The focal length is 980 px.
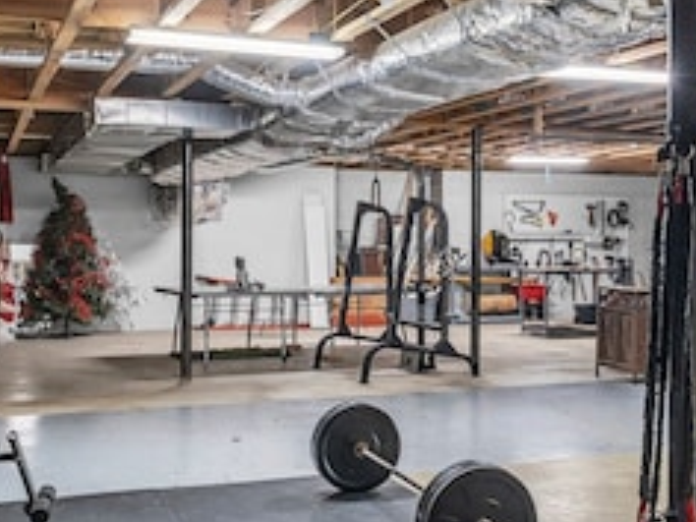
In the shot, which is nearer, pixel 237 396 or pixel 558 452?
pixel 558 452

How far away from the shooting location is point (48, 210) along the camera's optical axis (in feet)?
43.6

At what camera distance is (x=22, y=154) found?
13.2 m

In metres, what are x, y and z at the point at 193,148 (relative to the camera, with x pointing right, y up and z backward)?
(-1.44, 1.04, -9.08)

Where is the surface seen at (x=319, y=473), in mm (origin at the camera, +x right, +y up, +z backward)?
(-146, -1105, -5113)

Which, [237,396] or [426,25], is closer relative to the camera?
[426,25]

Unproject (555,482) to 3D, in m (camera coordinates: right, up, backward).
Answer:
(1.12, -1.19, -5.26)

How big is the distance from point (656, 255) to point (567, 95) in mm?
5906

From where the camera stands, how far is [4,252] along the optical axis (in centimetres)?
1190

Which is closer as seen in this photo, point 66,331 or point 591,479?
point 591,479

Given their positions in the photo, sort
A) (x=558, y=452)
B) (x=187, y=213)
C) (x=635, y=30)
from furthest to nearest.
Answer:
1. (x=187, y=213)
2. (x=558, y=452)
3. (x=635, y=30)

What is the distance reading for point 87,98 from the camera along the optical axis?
306 inches

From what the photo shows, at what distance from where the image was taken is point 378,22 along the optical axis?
18.2 ft

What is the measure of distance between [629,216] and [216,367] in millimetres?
9082

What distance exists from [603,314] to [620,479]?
4.38m

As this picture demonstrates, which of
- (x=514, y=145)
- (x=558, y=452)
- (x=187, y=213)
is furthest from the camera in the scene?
(x=514, y=145)

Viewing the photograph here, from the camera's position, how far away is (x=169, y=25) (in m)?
5.01

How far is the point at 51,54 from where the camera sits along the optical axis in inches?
228

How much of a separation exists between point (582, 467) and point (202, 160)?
215 inches

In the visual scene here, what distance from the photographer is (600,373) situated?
9223mm

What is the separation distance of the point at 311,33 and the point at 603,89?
129 inches

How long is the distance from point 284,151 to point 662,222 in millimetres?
6438

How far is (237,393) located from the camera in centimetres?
806
